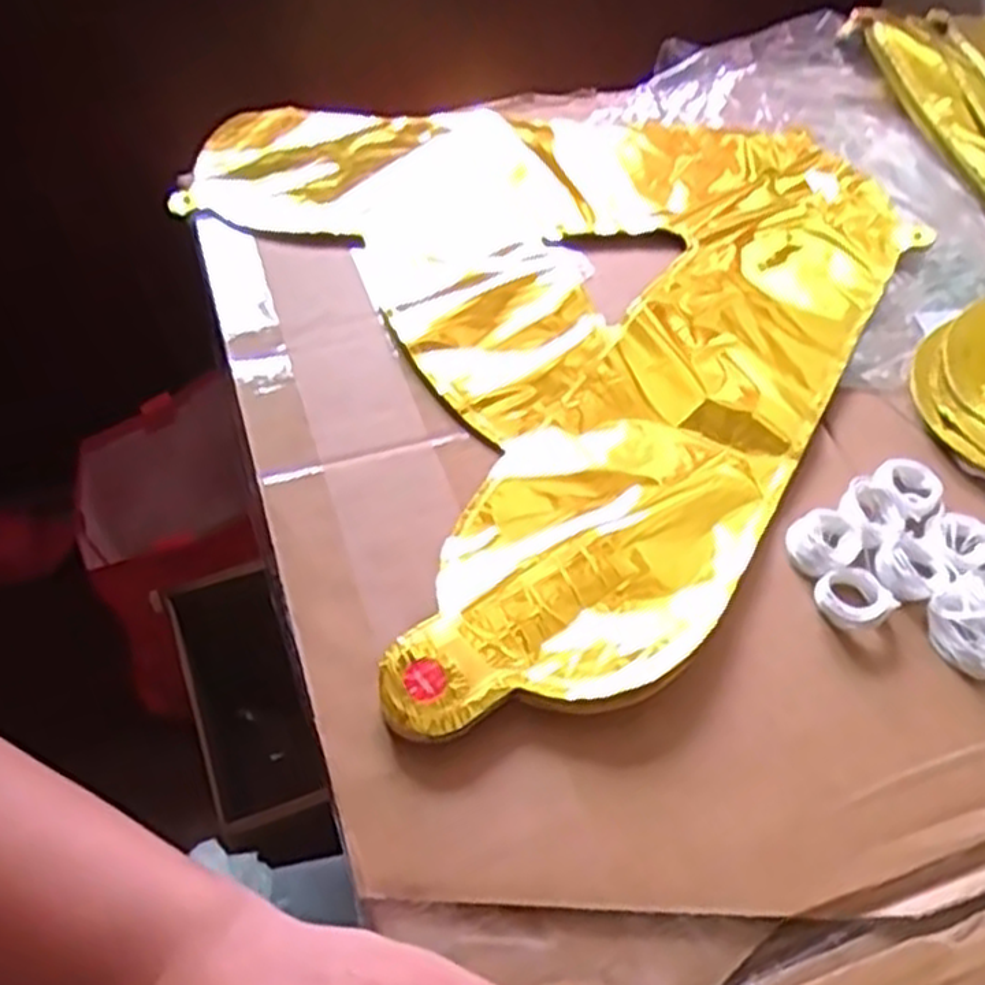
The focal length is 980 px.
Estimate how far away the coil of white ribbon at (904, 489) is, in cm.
41.4
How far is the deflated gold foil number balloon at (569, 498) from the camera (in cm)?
49.0
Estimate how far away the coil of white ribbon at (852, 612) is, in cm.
37.9
